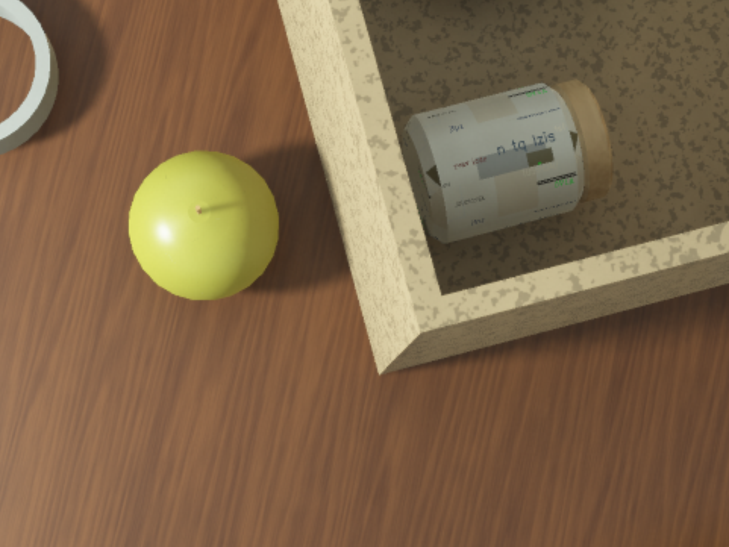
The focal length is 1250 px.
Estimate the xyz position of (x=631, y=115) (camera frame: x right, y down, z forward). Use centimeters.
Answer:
(14.7, -8.7, 70.1)

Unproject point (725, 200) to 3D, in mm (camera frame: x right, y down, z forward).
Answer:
(197, -40, 697)

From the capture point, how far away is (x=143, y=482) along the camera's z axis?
659 mm

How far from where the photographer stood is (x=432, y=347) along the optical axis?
22.19 inches

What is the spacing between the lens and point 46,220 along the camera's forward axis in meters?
0.677

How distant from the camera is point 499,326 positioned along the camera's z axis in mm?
541

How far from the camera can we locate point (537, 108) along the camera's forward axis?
2.071 feet

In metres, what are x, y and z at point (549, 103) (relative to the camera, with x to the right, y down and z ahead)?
(0.092, -0.085, 0.632)

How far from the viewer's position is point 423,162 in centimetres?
62.5

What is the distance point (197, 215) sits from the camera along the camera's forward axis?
61.0 centimetres

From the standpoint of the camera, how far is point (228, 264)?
0.617 meters

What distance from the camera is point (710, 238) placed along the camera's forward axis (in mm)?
469
